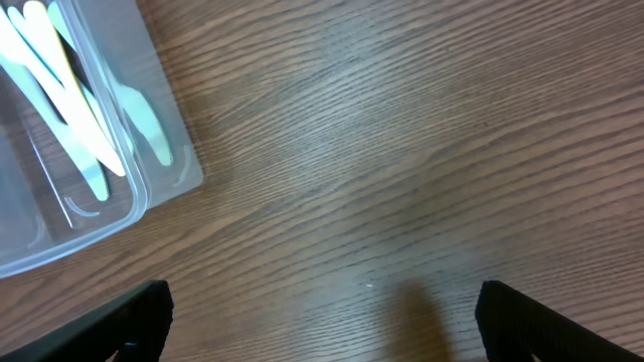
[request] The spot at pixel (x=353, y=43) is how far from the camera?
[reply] About 25.8 cm from the camera.
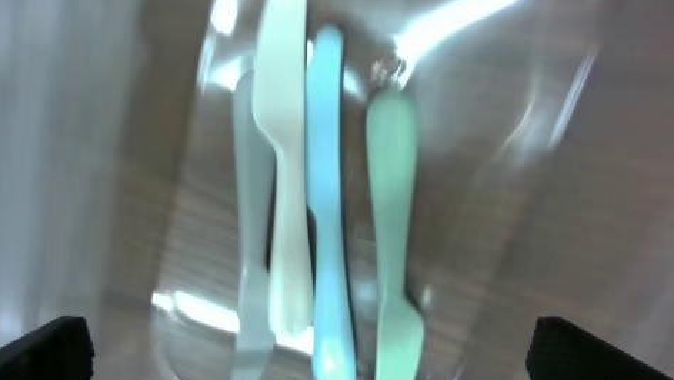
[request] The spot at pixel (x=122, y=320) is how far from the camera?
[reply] About 24.3 cm from the camera.
